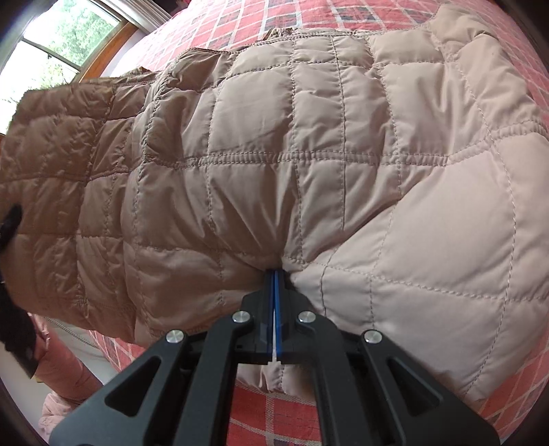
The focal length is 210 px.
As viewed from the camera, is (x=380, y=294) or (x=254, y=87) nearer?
(x=380, y=294)

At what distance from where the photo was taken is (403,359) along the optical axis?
2.20 inches

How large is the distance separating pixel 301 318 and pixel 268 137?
0.102 metres

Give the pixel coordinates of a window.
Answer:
(51, 45)

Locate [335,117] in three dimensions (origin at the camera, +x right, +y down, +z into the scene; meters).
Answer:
(0.035, -0.063, 0.109)

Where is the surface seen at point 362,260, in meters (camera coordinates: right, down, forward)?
(0.045, 0.019, 0.100)

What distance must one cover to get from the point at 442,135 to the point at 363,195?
2.44 inches

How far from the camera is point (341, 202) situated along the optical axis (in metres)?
0.112

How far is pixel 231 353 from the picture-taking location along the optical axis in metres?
0.065

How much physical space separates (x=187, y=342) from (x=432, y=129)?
0.522 feet

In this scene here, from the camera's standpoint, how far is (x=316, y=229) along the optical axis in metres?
0.120

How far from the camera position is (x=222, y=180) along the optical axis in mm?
130

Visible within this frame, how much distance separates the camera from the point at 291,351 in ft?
0.233

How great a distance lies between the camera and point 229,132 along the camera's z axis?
0.128 meters

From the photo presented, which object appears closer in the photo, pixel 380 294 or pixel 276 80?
pixel 380 294

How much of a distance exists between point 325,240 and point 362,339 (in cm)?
6.2

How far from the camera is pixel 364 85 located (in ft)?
0.331
